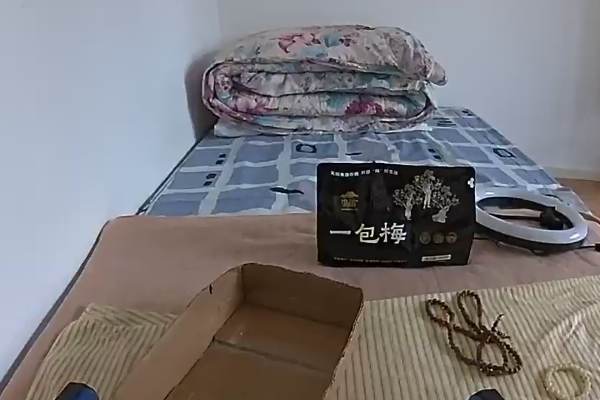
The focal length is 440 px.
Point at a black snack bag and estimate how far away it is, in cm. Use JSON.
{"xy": [376, 212], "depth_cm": 61.2}
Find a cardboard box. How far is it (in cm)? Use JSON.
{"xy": [226, 396], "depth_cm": 43.7}
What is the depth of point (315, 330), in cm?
51.6
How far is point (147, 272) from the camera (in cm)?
65.5
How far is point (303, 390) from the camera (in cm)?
43.8
